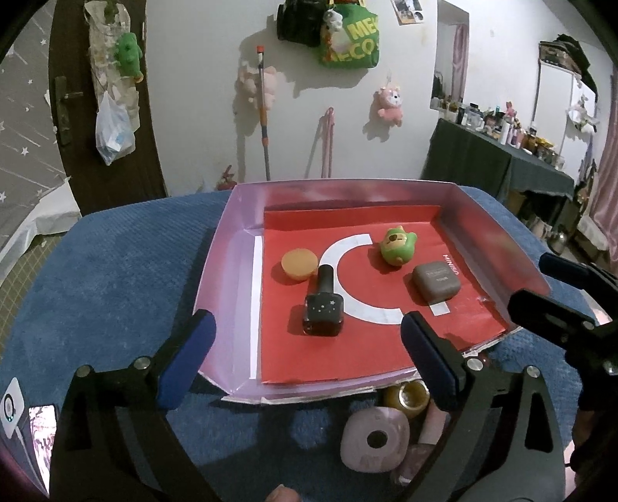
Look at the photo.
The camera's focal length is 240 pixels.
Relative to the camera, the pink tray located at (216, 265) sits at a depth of 19.0 cm.
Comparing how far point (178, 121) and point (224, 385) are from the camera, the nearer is point (224, 385).
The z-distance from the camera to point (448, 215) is 32.2 cm.
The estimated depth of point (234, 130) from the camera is 122.0 cm.
